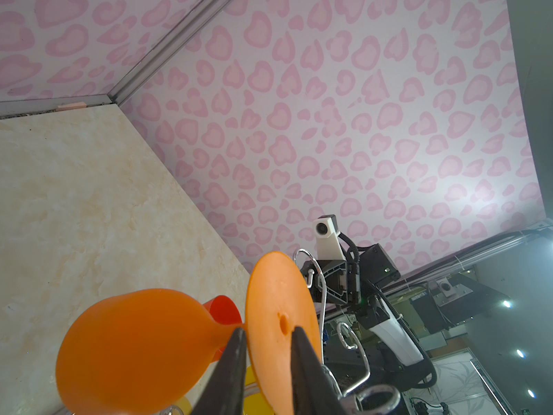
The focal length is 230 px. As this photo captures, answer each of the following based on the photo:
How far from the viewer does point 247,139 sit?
70.3 cm

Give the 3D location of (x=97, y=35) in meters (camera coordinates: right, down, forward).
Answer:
(-0.317, -0.285, 0.397)

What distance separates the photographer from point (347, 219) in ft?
2.69

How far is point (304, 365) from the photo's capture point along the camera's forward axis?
2.82 inches

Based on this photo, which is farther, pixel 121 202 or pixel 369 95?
pixel 369 95

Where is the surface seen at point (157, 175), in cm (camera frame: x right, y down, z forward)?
(-32.6, -8.2, 61.8)

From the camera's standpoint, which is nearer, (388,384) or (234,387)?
(234,387)

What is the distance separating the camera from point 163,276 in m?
0.49

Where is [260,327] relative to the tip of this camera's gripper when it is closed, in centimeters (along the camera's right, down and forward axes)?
(-0.2, -0.4, 0.4)

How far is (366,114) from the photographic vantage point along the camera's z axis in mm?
677

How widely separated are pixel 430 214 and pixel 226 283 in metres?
0.70

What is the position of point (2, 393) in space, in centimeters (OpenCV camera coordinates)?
(-29.2, 18.6, 23.4)

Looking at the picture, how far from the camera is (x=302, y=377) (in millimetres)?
67

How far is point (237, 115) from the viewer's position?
67.3cm

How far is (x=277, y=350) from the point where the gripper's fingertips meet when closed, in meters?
0.01

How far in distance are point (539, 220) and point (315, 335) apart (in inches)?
42.36

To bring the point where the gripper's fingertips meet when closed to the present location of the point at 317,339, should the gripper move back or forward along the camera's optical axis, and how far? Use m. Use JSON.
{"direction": "forward", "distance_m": 0.042}

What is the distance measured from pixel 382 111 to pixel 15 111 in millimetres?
808

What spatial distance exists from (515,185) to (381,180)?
41.4 centimetres

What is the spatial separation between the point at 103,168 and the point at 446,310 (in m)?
1.05

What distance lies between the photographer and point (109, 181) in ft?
1.55

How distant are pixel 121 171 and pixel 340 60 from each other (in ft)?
1.97

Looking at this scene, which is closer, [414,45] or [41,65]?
[41,65]

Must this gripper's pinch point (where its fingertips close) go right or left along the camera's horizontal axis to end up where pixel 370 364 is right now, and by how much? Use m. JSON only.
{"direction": "right", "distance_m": 0.234}

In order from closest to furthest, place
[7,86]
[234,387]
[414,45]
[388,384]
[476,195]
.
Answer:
[234,387] < [7,86] < [388,384] < [414,45] < [476,195]

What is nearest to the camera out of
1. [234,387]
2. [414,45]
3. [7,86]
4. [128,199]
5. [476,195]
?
[234,387]

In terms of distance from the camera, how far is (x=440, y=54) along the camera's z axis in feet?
2.02
